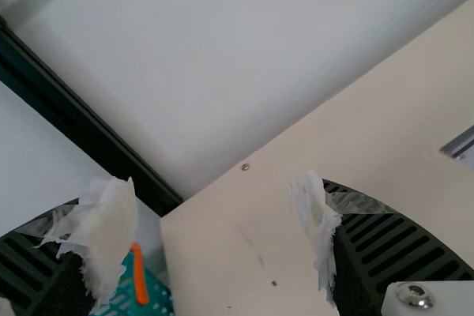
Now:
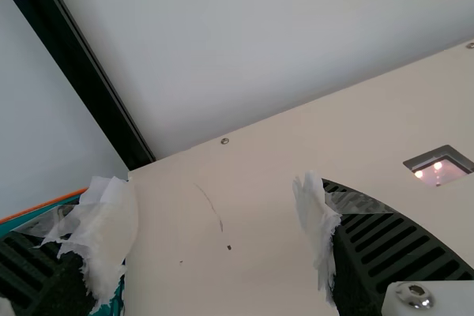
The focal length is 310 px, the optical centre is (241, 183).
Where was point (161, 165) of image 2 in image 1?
[188, 205]
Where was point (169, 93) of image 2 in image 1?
[179, 133]
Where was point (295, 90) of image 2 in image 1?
[303, 95]
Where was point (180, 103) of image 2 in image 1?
[192, 139]
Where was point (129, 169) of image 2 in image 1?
[160, 216]
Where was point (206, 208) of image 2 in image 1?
[242, 243]
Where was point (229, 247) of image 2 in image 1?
[274, 283]
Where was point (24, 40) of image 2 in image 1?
[35, 123]
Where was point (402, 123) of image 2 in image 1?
[427, 104]
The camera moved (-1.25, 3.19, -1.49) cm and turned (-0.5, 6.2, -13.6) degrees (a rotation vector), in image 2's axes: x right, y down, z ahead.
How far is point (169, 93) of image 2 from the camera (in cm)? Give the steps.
Same point in image 1: (179, 133)
Lens distortion: small
With the camera's turn undone = (179, 133) rotated by (0.5, -6.2, 13.6) degrees = (158, 111)
Disparity in y = 111 - 93 = 18 px
Pixels from centre = 111 - 183 = -72 px
Depth = (focal length * move down - pixels from centre * move ahead) / disparity = (310 * 3.19 - (-72) * (-1.49)) / 18 = (988.9 - 107.28) / 18 = 881.62 / 18 = 49.0 cm
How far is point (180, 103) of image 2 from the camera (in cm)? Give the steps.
Same point in image 1: (192, 139)
Lens distortion: small
With the camera's turn undone = (192, 139) rotated by (0.5, -6.2, 13.6) degrees = (170, 121)
Disparity in y = 121 - 103 = 18 px
Pixels from centre = 121 - 183 = -62 px
Depth = (focal length * move down - pixels from centre * move ahead) / disparity = (310 * 3.19 - (-62) * (-1.49)) / 18 = (988.9 - 92.38) / 18 = 896.52 / 18 = 49.8 cm
